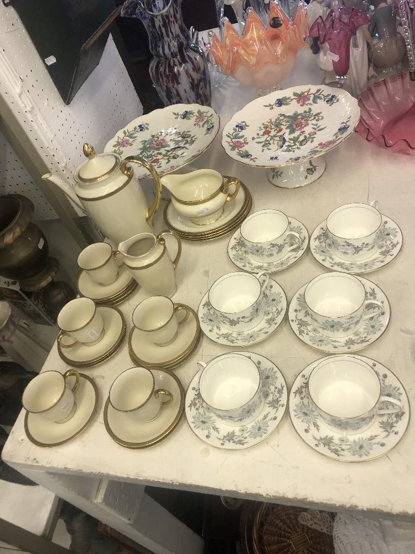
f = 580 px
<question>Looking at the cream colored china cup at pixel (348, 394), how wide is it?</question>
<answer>87 mm.</answer>
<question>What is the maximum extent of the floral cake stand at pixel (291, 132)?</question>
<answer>235 mm.</answer>
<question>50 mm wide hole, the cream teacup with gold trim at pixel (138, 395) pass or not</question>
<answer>No.</answer>
